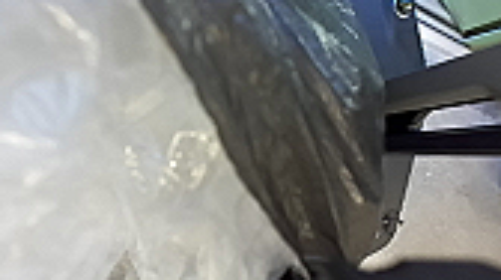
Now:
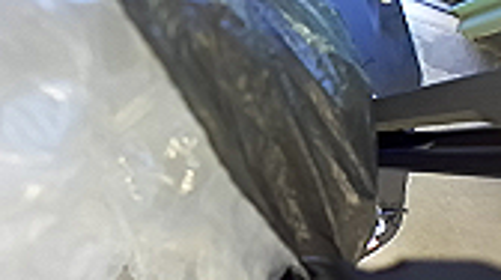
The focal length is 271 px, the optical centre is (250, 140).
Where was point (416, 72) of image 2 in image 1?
hidden
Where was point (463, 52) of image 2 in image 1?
hidden
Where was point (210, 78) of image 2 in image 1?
moved
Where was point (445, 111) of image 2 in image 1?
[453, 88]
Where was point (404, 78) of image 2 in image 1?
hidden
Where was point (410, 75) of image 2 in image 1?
hidden
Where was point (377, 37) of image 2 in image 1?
[390, 48]
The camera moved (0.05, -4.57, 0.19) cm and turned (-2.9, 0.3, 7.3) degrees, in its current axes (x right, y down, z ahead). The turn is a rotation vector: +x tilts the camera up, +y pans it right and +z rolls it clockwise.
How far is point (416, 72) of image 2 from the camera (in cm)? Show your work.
Same point in image 1: hidden, so can't triangulate
Depth ≈ 59.8 cm
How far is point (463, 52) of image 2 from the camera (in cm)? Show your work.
Same point in image 1: hidden, so can't triangulate
Depth ≈ 112.4 cm
